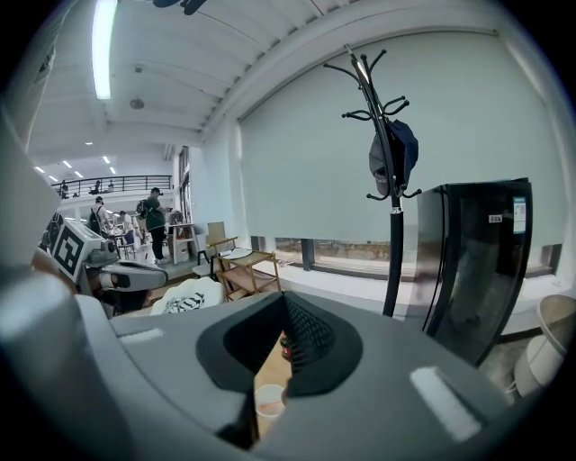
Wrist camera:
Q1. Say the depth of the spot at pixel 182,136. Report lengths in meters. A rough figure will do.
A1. 1.9

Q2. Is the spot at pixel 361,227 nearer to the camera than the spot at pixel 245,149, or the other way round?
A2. spot at pixel 361,227

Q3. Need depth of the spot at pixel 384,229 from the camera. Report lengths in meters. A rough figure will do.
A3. 0.8

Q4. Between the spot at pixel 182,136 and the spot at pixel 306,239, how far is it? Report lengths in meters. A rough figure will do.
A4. 2.8

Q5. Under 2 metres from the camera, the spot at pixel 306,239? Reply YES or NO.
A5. YES

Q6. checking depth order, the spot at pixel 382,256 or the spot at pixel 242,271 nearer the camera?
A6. spot at pixel 382,256

